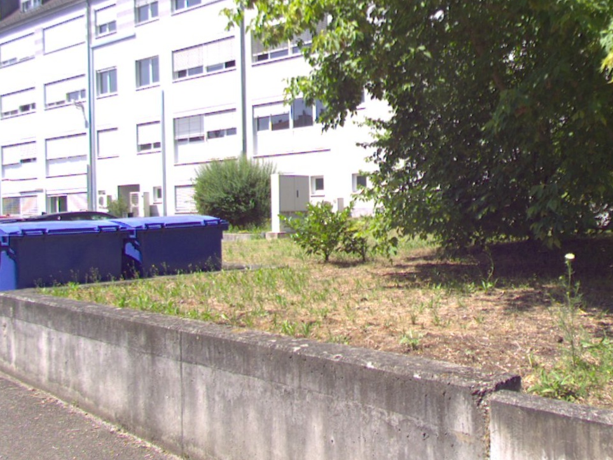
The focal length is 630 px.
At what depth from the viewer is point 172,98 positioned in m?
30.3

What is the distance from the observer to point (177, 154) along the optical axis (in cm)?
3047

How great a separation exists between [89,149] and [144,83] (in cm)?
473

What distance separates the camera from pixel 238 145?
27469 millimetres

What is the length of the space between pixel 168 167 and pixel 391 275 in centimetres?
2550

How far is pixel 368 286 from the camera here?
555 cm

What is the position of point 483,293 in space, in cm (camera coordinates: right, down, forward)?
(136, 47, 474)

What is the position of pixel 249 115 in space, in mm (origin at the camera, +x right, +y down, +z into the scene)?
(-2288, -4664, 26937)

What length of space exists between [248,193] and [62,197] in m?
19.9

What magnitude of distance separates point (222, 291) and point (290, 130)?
24261 mm

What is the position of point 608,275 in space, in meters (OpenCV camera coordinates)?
(2.86, 0.42, 5.71)

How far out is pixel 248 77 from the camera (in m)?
26.9

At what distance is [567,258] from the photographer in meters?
7.30

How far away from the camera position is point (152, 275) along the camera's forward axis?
7.51 m

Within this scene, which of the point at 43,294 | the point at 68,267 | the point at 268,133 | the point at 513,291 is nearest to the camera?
the point at 513,291

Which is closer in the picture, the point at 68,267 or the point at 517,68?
the point at 517,68

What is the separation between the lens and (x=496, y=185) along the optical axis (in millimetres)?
5799

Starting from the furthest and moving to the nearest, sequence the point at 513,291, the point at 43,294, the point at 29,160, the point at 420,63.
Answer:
the point at 29,160 > the point at 43,294 > the point at 420,63 > the point at 513,291

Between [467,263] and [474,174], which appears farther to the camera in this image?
[467,263]

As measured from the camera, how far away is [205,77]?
28.7m

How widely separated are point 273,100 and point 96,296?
21.2 m

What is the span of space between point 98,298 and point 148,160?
26.9m

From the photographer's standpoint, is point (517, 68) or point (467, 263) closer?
point (517, 68)
